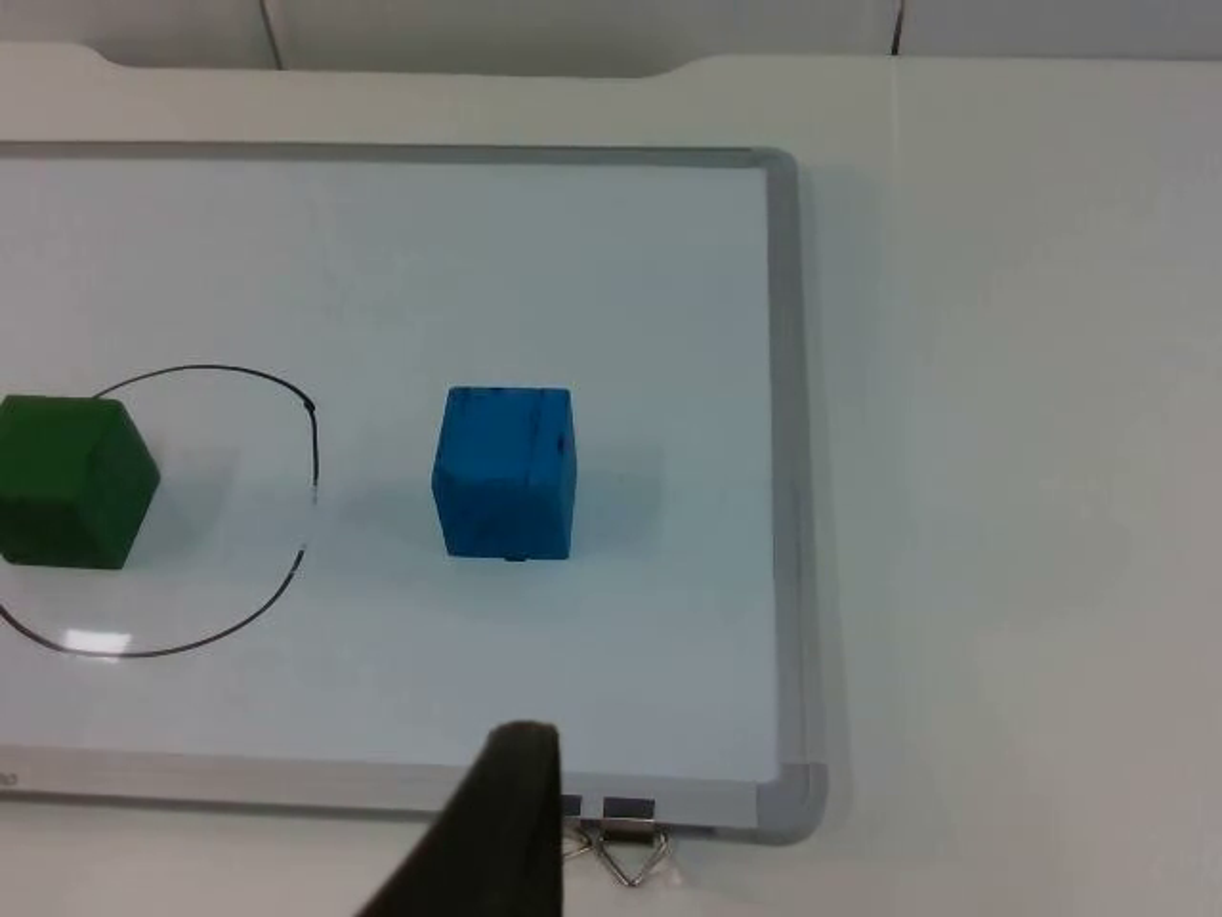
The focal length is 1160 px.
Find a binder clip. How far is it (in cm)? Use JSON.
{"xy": [631, 841], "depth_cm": 39.9}
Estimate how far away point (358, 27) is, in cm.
75.2
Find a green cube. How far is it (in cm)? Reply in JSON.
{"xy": [73, 480], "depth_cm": 44.2}
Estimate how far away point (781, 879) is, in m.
0.388
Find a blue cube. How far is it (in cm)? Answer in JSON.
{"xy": [505, 472], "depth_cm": 43.1}
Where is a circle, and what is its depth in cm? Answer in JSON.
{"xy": [306, 497], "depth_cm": 49.6}
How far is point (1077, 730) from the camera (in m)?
0.417
